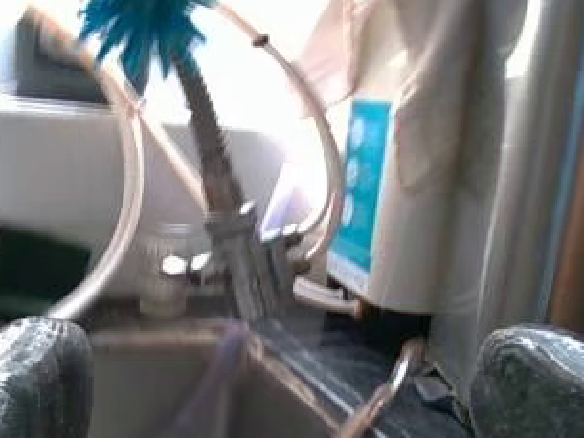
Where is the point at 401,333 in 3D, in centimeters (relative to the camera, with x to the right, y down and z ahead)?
(6.7, 7.2, 47.7)

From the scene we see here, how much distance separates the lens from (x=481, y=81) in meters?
0.411

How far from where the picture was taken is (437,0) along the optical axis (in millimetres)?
432

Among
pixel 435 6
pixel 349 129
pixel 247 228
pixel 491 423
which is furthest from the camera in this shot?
pixel 349 129

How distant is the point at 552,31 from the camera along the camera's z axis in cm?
35.6

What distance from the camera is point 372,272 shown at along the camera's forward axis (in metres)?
0.472

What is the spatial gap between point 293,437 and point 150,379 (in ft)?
0.365

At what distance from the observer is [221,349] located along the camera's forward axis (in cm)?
48.9

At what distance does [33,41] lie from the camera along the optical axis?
1.683ft

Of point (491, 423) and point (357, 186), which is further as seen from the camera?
point (357, 186)

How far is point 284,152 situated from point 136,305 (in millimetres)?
140

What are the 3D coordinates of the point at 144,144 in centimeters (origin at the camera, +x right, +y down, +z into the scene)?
(-9.8, -4.8, 50.4)

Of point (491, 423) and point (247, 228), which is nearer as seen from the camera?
point (491, 423)

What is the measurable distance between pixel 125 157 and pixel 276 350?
0.157m

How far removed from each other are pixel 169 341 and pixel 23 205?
0.406 feet

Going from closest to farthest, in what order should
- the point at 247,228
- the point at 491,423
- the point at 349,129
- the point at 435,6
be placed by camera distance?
the point at 491,423, the point at 247,228, the point at 435,6, the point at 349,129

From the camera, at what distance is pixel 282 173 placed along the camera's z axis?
49.7 centimetres

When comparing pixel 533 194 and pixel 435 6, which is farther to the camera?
pixel 435 6

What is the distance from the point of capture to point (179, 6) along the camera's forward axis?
1.049ft

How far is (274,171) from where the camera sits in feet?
1.666

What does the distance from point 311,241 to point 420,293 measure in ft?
0.288

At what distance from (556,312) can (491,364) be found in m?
0.280

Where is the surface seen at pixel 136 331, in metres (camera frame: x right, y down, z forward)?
(-0.097, 0.071, 0.469)
